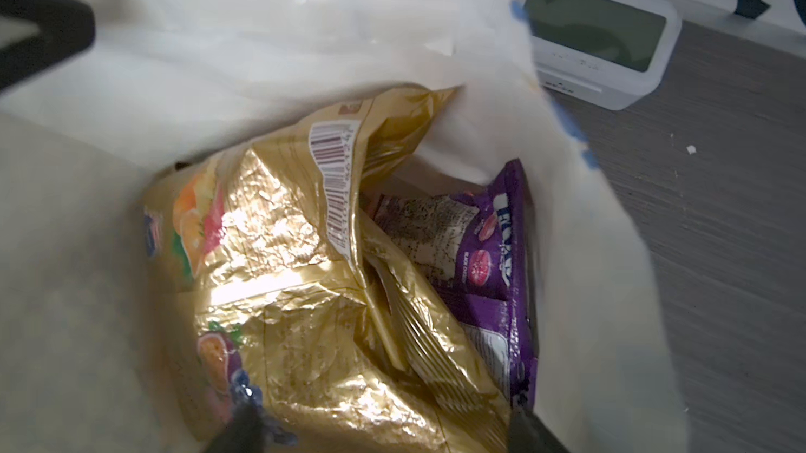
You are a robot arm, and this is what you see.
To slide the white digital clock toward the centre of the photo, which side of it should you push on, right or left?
Right
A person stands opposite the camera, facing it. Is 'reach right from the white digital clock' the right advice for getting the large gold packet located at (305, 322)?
Yes
